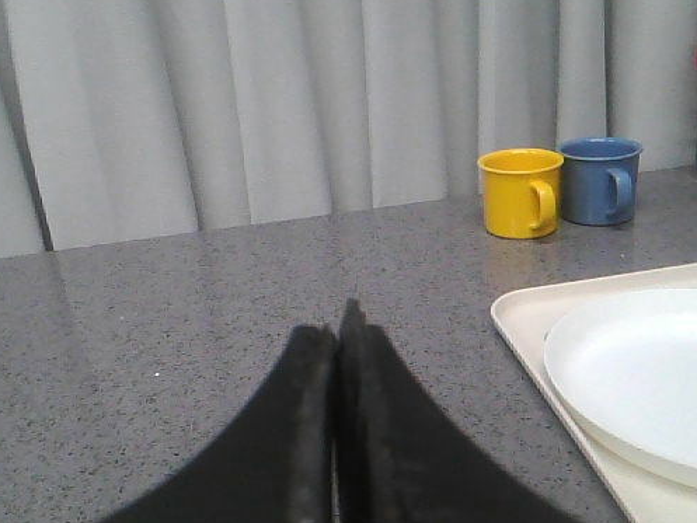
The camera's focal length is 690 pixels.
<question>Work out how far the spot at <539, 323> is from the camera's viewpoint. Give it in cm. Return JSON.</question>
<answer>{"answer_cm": 50.4}</answer>
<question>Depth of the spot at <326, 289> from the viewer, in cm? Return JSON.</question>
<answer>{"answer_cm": 59.2}</answer>
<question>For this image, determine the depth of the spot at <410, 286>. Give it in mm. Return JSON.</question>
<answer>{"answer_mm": 583}</answer>
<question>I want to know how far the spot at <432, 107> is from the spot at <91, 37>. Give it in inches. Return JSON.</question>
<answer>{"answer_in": 14.0}</answer>
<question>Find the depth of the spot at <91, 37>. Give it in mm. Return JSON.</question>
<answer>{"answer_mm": 655}</answer>
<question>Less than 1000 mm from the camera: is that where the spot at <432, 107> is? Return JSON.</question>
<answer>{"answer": true}</answer>
